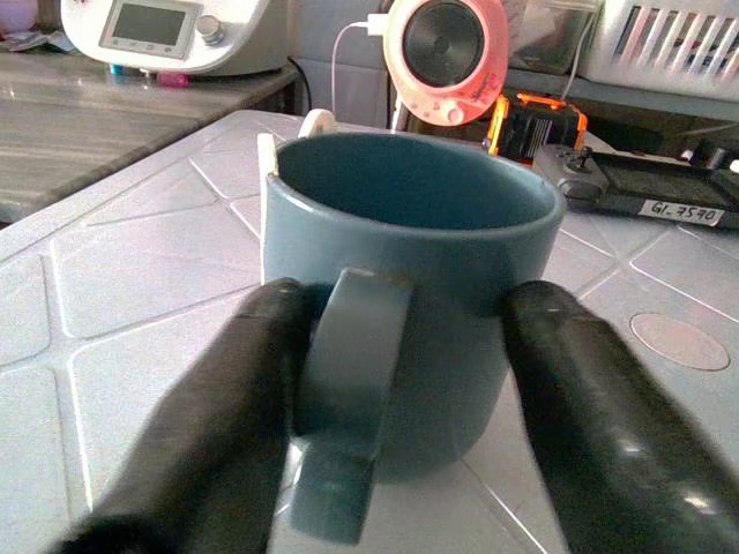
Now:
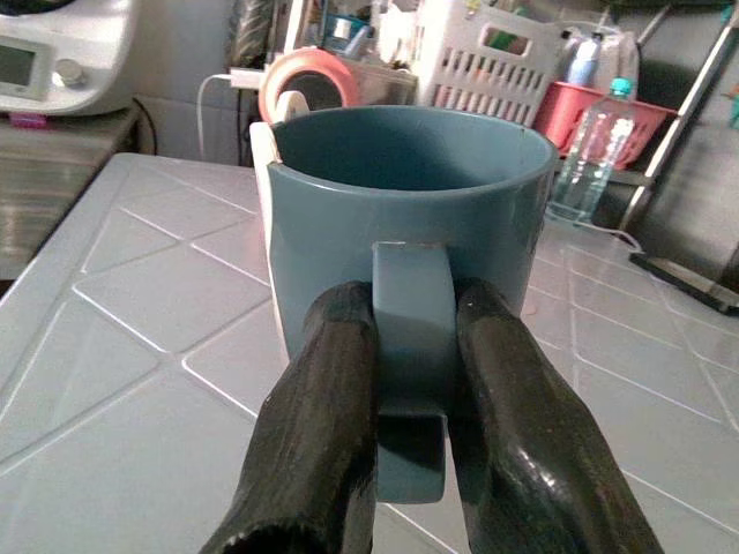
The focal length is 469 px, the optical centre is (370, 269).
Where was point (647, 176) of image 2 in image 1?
out of view
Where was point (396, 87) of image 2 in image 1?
[572, 16]
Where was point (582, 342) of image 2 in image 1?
out of view
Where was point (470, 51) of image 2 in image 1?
out of view
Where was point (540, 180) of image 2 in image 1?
on the gripper
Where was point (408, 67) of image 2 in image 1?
out of view
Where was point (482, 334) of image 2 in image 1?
on the gripper
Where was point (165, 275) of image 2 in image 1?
[165, 237]
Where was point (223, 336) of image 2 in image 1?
[159, 326]
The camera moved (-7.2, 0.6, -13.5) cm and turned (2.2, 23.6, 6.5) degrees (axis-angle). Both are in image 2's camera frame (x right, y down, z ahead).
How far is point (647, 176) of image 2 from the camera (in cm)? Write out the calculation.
Match in image 1: out of view, so can't triangulate
Depth ≈ 87.7 cm
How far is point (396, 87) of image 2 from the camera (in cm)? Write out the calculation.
Match in image 1: (572, 16)
Lens distortion: small
Without the rotation = (572, 16) rotated by (-2.2, -23.6, -6.5) degrees = (341, 47)
Shift in x = 341 - 396 = -55 px
Pixels from centre = 341 - 370 = -29 px
Depth = (focal length · move right - pixels from centre · move ahead) / shift = (469 · (-7.2) - (-29) · (-13.5)) / (-55) = (-3376.8 - 391.5) / (-55) = -3768.3 / (-55) = 68.5 cm
